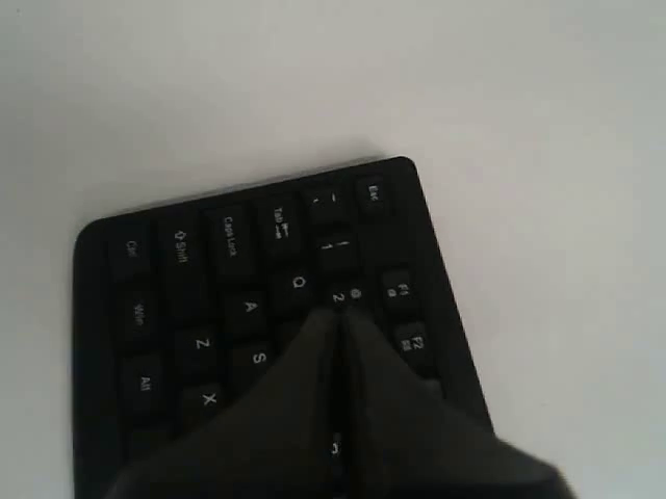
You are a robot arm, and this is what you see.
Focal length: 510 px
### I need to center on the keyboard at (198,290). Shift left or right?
Left.

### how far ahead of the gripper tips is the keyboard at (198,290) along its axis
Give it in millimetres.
67 millimetres.

